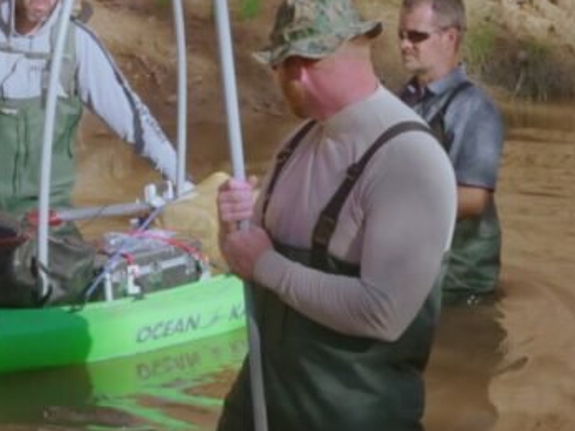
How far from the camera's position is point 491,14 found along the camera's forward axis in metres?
13.6

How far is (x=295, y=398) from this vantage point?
403cm

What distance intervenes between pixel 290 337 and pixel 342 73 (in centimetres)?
67

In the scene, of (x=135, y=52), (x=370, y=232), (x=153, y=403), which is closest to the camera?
(x=370, y=232)

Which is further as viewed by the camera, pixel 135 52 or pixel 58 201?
pixel 135 52

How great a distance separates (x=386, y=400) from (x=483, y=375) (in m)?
2.27

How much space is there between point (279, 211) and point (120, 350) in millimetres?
2559

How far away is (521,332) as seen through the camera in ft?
22.1

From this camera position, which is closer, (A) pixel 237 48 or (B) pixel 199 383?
(B) pixel 199 383

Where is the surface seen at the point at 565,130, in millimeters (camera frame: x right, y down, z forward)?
(1985, -610, 11638)

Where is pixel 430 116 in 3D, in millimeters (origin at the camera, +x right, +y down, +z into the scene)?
(530, -368, 6046)

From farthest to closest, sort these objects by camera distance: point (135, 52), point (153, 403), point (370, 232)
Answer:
point (135, 52), point (153, 403), point (370, 232)

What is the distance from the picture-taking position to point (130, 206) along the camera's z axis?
659 cm

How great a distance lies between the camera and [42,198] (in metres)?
5.70

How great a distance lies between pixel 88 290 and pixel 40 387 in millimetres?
595

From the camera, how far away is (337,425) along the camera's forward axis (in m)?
3.99

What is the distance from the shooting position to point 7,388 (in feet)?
19.8

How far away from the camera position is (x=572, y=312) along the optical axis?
7.08m

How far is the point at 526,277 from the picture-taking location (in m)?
7.62

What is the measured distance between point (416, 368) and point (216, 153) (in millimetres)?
6513

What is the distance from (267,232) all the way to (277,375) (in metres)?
0.36

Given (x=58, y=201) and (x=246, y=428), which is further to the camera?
(x=58, y=201)

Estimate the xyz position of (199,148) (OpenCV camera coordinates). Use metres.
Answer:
(-0.58, -0.45, 10.67)
